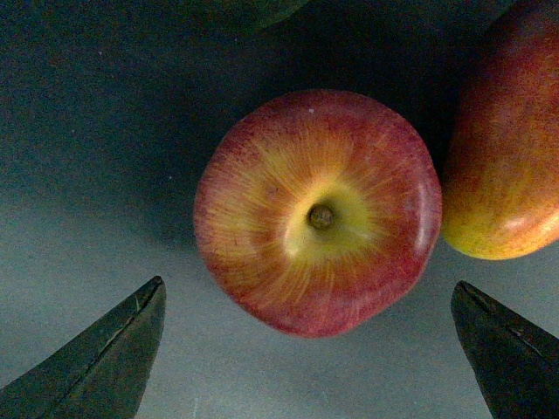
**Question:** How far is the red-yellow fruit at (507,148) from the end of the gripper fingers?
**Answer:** 9 cm

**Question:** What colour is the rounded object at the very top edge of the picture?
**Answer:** It looks dark green.

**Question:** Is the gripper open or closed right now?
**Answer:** It's open.

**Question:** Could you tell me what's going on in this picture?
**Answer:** A round apple-like fruit sits near the middle of a plain surface, with another smooth, rounded fruit-like object partly in view on the right. Part of a dark, curved object shows at the top edge. Two dark gripper fingers reach in from the lower left and lower right.

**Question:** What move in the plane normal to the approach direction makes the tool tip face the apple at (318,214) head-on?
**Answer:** 0 cm right, then 2 cm up

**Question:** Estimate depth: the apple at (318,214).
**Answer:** 10 cm

